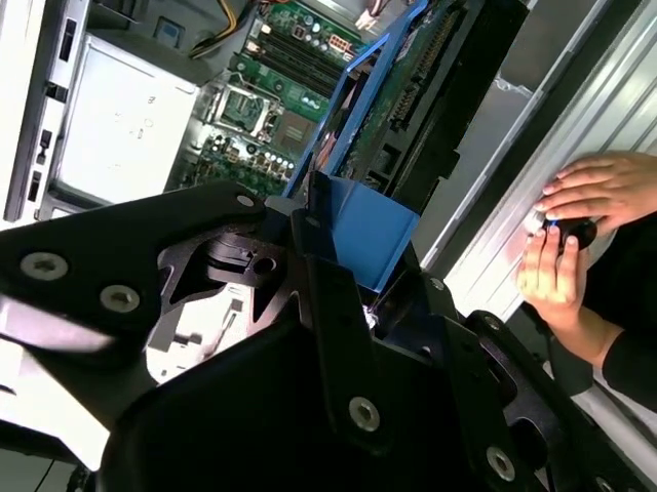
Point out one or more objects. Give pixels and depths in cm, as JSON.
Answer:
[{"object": "small black knob", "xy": [575, 234], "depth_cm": 51.8}, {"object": "dark circuit board", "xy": [421, 72], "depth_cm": 12.2}]

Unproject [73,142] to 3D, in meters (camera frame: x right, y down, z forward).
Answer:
(-0.191, -0.076, 0.303)

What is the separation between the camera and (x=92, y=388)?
6.3cm

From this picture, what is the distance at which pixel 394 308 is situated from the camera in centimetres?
12.9

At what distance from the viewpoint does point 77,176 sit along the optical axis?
31.5 centimetres

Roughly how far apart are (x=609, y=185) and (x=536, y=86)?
272 mm

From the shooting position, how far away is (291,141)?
0.46m

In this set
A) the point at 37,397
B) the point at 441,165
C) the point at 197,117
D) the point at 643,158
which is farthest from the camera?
the point at 643,158

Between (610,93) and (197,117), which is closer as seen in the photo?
(197,117)

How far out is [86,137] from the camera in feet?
0.99

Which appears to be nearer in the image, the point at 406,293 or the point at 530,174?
the point at 406,293

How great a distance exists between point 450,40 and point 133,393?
4.76 inches

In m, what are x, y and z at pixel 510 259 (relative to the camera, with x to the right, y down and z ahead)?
(0.269, 0.023, 0.592)

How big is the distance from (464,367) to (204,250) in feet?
0.22

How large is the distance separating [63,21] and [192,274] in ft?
0.84

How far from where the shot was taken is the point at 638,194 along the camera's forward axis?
508 mm

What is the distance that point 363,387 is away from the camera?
7.0 cm

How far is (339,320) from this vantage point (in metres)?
0.08
